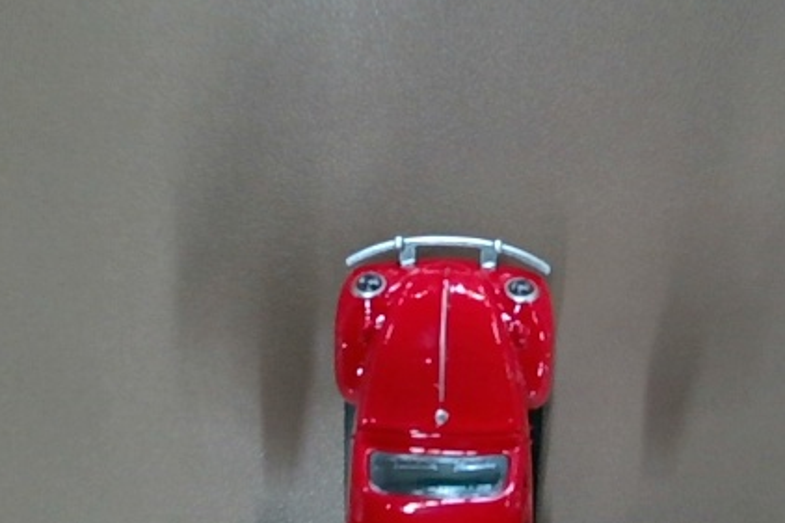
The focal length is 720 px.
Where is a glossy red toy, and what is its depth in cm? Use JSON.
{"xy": [445, 337], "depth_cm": 13.9}
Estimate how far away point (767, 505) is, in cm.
17.3
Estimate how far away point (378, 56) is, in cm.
15.4
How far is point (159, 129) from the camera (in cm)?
15.5
